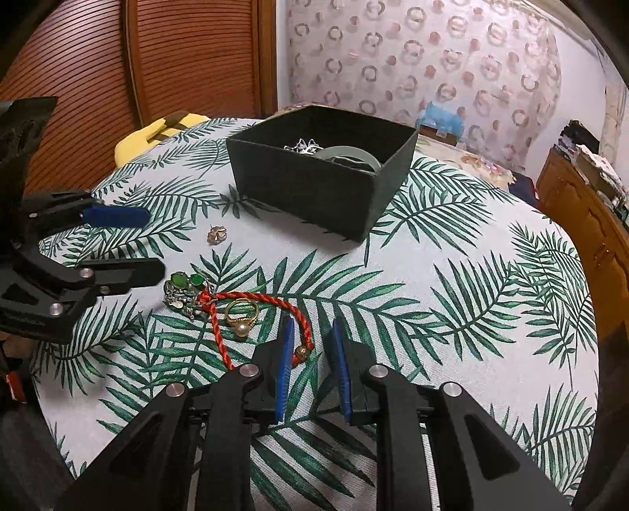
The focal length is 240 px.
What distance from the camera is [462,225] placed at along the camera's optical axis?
0.189 metres

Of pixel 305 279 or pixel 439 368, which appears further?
pixel 305 279

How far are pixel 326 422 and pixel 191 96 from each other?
1.164 m

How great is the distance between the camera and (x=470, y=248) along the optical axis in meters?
0.171

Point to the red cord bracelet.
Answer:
(251, 297)

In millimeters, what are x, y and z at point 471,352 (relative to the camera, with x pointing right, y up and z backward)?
(95, -53, -117)

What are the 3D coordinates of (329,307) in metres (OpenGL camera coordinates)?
(0.009, -0.025, -0.140)

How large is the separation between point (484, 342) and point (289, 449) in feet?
0.423

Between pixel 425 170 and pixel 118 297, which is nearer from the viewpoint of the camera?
pixel 118 297

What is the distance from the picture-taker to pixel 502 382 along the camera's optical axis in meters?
0.101

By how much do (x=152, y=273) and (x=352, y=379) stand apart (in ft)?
0.391

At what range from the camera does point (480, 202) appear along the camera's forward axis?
0.217m

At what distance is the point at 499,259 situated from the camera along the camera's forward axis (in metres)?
0.164

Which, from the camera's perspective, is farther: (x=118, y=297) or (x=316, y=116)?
(x=316, y=116)

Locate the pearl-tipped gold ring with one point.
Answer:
(240, 313)

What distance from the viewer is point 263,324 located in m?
0.133

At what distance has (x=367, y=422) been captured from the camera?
0.213 feet

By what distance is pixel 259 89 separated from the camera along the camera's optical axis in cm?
108.8

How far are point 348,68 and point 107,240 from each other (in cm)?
215.0
